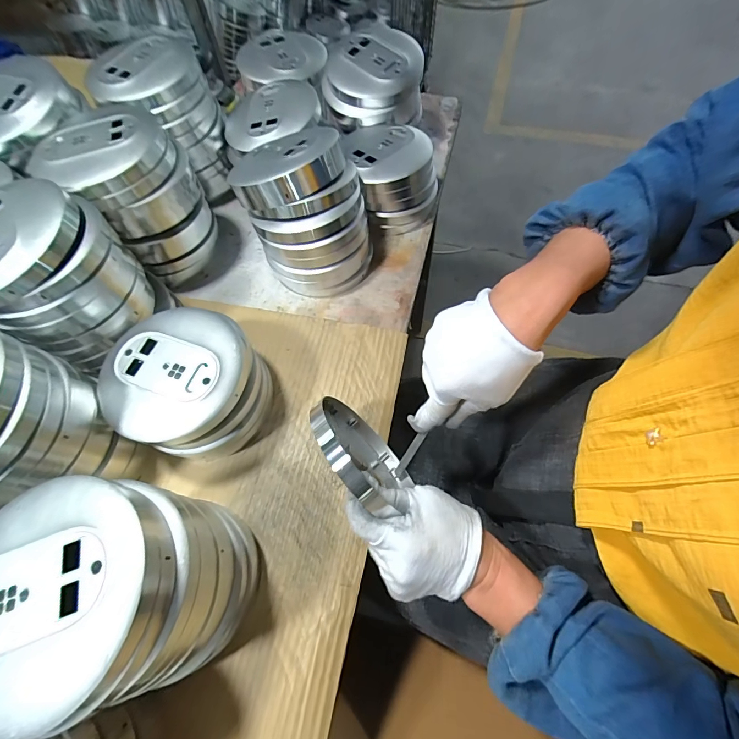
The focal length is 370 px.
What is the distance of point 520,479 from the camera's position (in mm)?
376

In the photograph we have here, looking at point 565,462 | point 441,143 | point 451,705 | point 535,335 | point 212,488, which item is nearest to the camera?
point 535,335

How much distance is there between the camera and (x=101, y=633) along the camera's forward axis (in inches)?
8.05

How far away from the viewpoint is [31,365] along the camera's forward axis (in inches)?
12.16

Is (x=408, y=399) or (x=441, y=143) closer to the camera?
(x=408, y=399)

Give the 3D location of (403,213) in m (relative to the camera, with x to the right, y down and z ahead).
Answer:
(0.047, -0.215, 0.515)

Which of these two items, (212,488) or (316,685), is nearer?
(316,685)

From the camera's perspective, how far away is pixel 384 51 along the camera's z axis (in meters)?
0.514

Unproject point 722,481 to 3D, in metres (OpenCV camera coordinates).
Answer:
(0.175, 0.056, 0.186)

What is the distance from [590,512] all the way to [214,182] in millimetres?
624

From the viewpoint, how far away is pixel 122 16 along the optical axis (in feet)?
3.940

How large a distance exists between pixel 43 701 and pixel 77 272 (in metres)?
0.324

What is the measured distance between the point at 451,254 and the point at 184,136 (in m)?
1.060

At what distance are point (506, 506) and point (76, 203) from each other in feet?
1.651

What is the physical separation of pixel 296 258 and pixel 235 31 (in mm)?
1060

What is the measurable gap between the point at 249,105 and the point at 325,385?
40.4cm

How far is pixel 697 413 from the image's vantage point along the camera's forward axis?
0.206m

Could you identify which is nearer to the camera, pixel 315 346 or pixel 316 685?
pixel 316 685

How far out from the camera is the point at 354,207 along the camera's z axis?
436mm

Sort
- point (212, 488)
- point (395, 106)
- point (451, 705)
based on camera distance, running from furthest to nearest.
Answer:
point (395, 106) > point (451, 705) > point (212, 488)

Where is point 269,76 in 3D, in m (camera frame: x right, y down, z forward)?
(-0.144, -0.421, 0.537)

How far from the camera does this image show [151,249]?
446mm

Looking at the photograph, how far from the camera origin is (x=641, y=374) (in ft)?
0.814
